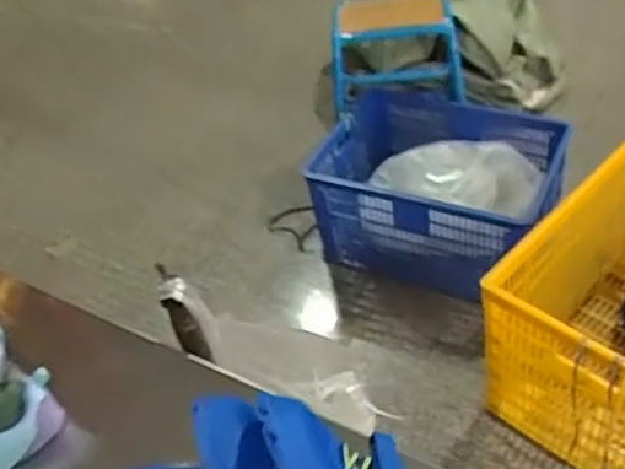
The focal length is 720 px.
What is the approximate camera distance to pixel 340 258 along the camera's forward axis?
2003 millimetres

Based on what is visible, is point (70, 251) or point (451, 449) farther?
point (70, 251)

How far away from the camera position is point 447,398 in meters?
1.61

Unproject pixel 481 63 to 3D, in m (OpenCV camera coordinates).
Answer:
(0.525, -0.528, 2.188)

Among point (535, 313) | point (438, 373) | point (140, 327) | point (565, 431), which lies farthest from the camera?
point (140, 327)

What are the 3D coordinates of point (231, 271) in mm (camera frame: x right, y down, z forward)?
(-227, 109, 2121)

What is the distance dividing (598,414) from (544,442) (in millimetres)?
256

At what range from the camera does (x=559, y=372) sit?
1.29 metres

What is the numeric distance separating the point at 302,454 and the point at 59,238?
1.82 m

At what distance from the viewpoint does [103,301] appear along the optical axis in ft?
6.83

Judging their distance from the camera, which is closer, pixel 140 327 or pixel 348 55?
pixel 140 327

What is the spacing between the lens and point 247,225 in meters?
2.15

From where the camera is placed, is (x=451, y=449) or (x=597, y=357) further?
(x=451, y=449)

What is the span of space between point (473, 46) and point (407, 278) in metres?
0.78

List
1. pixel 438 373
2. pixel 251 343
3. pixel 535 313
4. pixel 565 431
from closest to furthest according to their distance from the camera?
pixel 251 343 → pixel 535 313 → pixel 565 431 → pixel 438 373

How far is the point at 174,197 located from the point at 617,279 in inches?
58.39

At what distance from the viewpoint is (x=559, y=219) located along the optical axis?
56.51 inches

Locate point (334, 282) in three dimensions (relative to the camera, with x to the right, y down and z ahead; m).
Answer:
(0.064, 0.131, 1.935)

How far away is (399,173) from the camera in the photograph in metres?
1.78

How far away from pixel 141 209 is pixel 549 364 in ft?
5.25

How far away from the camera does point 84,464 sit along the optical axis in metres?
0.81

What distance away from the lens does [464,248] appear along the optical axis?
172.7 centimetres

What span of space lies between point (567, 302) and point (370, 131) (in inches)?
29.16
